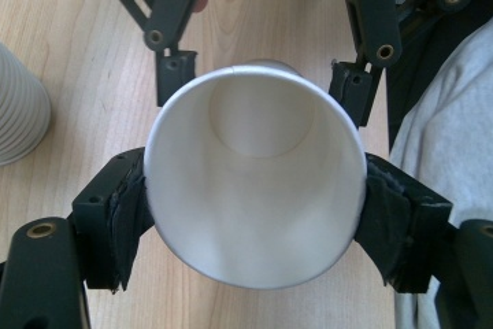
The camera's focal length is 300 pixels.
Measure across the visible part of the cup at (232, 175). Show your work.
Actual size ≈ 6.4 cm
Endpoints: (147, 175), (364, 175)
Apparent size = 364 − 147 = 217 px
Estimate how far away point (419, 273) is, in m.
0.073
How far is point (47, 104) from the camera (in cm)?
19.9
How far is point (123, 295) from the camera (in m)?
0.182
